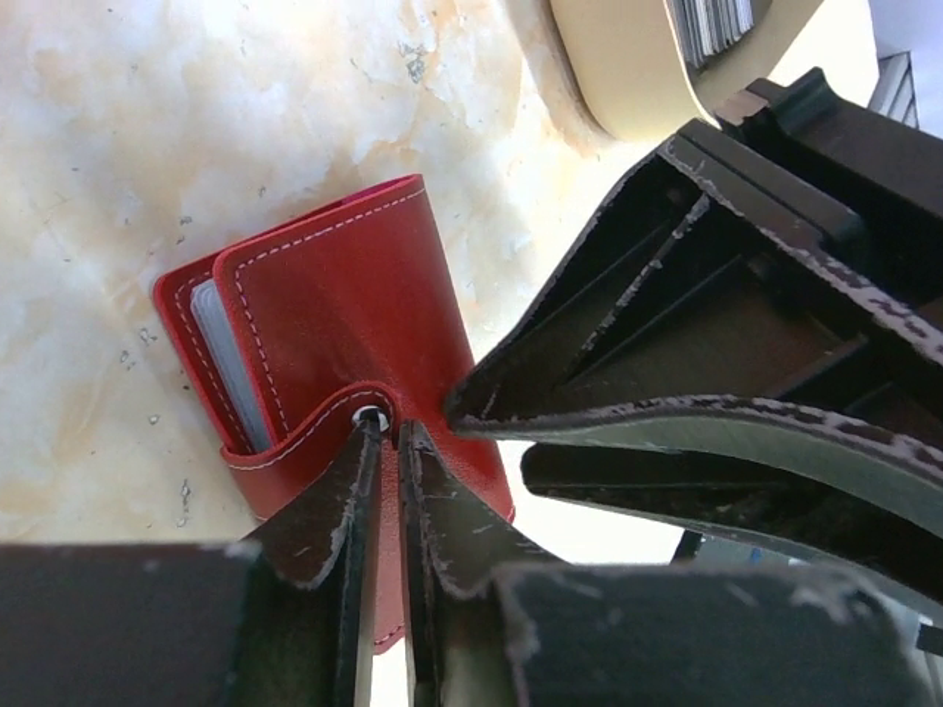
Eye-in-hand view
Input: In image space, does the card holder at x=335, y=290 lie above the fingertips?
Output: Yes
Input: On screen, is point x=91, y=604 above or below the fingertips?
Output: Below
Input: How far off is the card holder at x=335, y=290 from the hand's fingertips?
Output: About 3.6 centimeters
